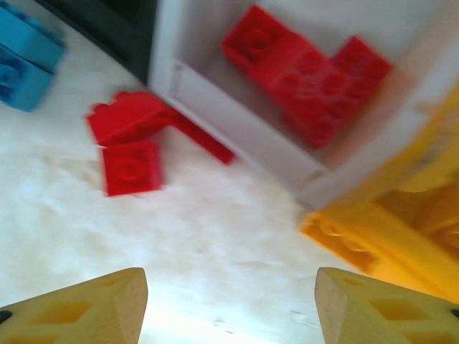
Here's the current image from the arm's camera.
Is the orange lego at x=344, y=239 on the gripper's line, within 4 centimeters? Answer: Nope
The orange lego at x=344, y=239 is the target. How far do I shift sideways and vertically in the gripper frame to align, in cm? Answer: Move 7 centimeters right and 3 centimeters down.
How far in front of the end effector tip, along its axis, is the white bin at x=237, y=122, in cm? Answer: About 8 centimeters along the axis.
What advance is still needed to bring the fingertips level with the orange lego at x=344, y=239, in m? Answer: About 0.06 meters, forward only.
